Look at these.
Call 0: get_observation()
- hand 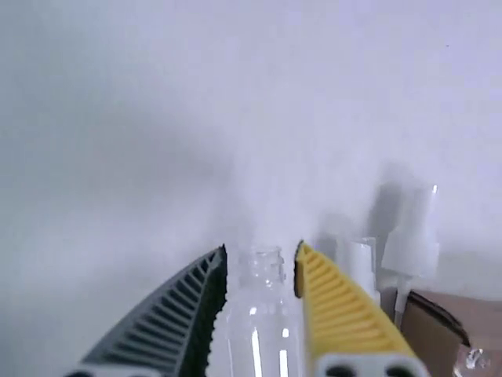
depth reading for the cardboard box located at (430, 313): 0.148 m
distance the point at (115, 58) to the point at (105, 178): 0.048 m
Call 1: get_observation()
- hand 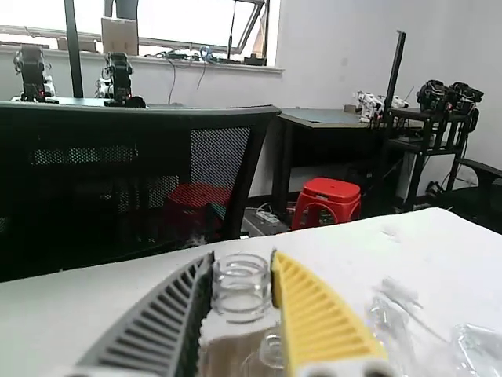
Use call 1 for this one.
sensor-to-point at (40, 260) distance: 0.500 m
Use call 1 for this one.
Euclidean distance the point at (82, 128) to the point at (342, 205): 1.414 m
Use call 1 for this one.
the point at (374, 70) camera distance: 2.605 m
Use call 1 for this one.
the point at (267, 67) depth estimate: 2.286 m
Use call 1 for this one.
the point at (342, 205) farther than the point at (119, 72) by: 0.525 m
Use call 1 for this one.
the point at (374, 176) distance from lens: 2.322 m
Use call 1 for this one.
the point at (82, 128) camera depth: 0.441 m
